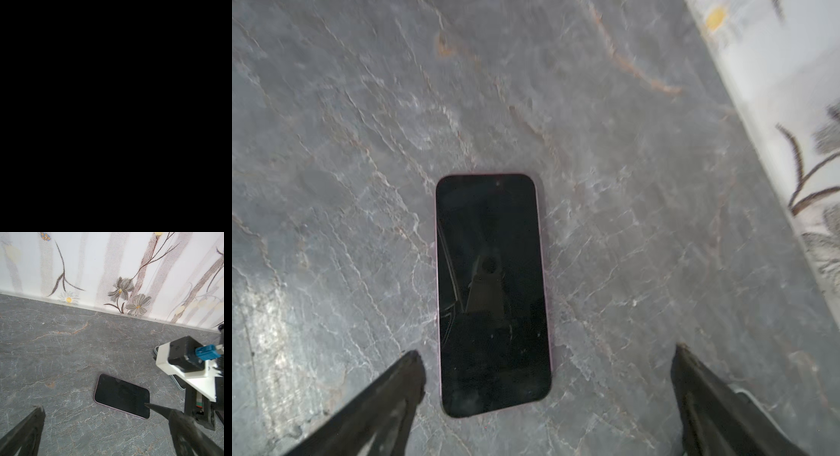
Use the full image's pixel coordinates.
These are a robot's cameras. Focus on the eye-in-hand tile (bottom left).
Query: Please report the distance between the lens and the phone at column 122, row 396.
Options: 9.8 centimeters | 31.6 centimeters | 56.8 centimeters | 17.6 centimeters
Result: 31.6 centimeters
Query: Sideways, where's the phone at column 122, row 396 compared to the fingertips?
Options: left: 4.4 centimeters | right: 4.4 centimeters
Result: right: 4.4 centimeters
